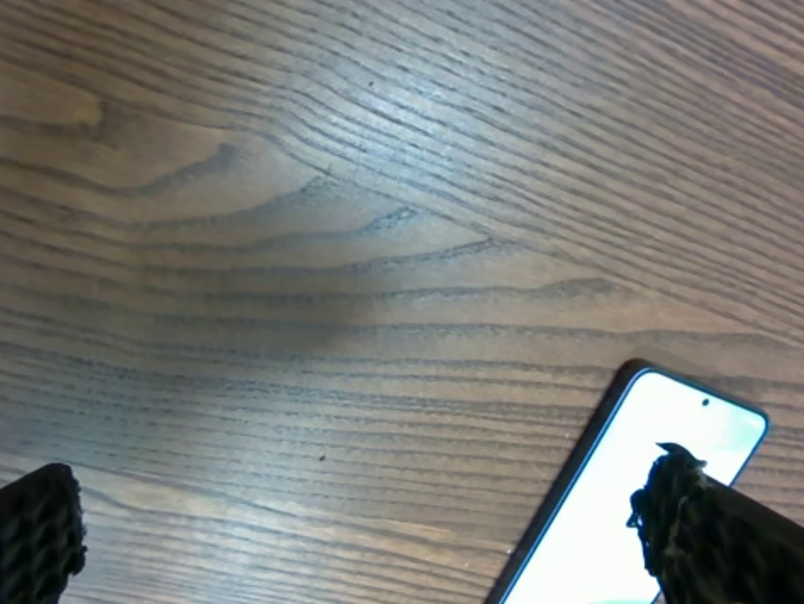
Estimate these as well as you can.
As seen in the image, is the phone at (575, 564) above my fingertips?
No.

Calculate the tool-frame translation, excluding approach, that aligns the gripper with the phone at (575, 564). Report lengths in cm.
Right 10.1 cm, down 13.6 cm.

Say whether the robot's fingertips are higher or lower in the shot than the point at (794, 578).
Higher.

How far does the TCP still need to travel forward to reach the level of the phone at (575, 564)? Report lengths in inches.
3.7 in.

